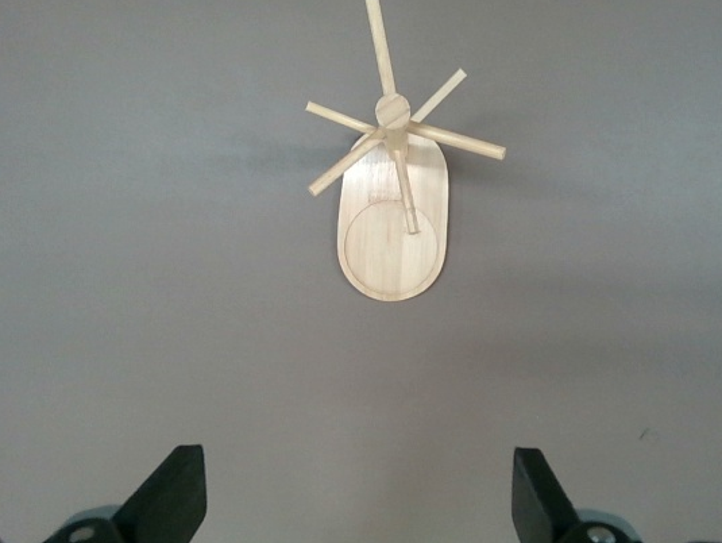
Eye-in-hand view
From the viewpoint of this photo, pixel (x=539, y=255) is 66.0 cm away.
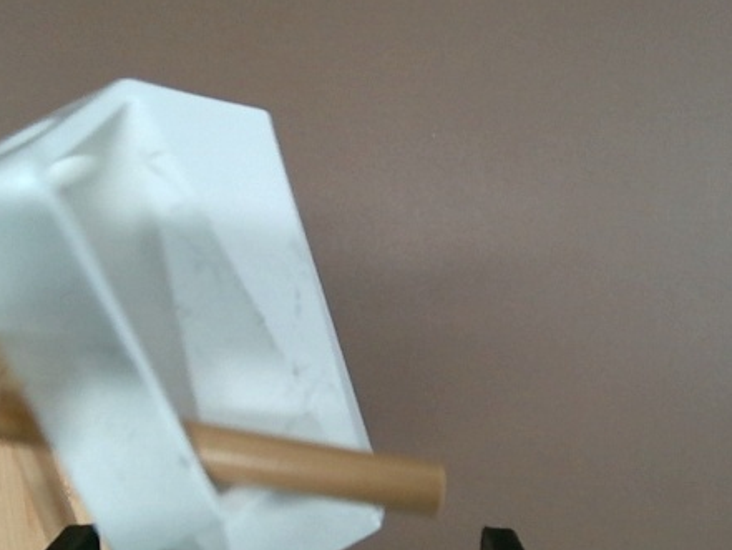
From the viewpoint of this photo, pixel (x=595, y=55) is 50.0 cm away.
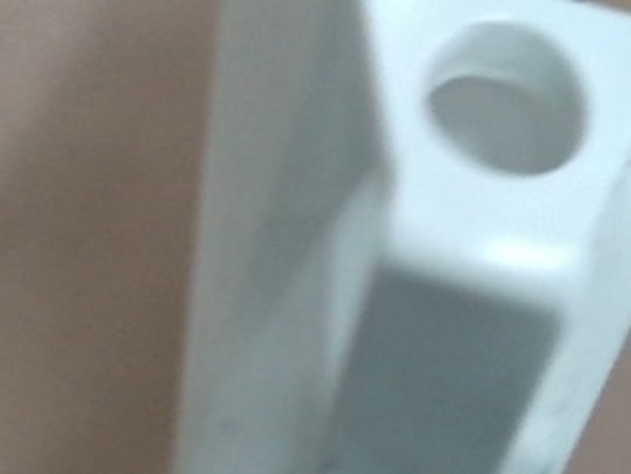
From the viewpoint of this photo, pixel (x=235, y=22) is 14.8 cm away.
